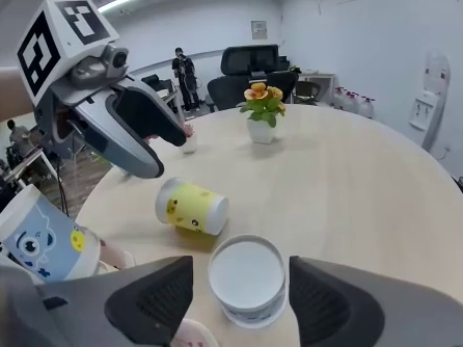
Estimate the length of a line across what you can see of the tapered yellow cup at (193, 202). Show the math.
Physical span ≈ 5.9 cm
Edges: (184, 229), (199, 186)
Span in pixels = √((199 − 184)² + (229 − 186)²) = 46 px
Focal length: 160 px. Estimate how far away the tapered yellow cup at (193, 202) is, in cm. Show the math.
Distance from the camera = focal length × physical span ÷ span in pixels = 160 × 5.9 ÷ 46 = 20.5 cm
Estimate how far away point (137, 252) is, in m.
0.20
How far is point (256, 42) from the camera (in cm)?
352.1
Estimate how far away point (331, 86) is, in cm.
250.9
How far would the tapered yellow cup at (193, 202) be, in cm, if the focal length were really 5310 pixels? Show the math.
Distance from the camera = focal length × physical span ÷ span in pixels = 5310 × 5.9 ÷ 46 = 681.1 cm
